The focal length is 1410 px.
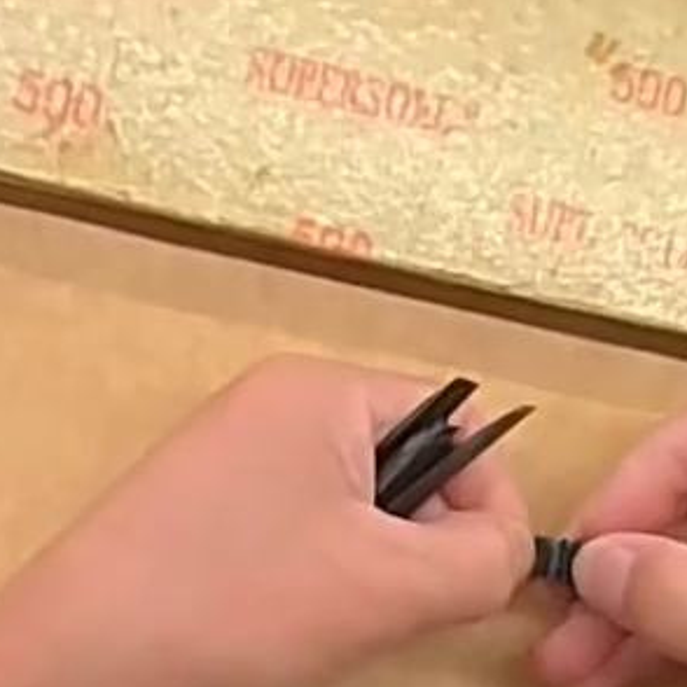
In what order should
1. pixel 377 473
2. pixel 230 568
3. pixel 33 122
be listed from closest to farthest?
1. pixel 230 568
2. pixel 377 473
3. pixel 33 122

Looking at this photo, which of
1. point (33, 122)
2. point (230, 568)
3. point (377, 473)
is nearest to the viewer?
point (230, 568)

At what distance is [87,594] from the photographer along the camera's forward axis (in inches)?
10.30

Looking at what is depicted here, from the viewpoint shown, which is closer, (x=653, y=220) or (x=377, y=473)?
(x=377, y=473)

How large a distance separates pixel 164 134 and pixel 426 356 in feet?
0.265

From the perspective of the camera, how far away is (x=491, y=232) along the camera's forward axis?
33.3 centimetres

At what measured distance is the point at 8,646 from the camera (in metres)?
0.262

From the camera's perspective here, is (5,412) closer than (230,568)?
No

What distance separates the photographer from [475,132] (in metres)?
0.333

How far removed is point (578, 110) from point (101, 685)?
6.77 inches

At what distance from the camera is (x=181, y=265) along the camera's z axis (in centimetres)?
34.4

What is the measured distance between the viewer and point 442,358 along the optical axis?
1.137 feet

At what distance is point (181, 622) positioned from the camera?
0.257 metres

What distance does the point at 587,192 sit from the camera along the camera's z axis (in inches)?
13.13

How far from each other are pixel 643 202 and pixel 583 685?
0.115 m

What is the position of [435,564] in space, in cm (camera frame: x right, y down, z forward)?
(1.8, 4.3, 27.5)

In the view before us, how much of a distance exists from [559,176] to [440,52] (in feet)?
0.132

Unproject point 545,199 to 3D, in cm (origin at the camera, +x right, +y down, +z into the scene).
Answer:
(4.8, -3.4, 33.3)

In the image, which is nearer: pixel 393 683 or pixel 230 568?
pixel 230 568

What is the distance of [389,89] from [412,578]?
122mm

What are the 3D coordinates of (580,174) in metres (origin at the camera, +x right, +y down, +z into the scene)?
(0.056, -0.040, 0.334)

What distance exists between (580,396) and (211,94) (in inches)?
4.47

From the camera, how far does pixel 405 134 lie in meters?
0.332
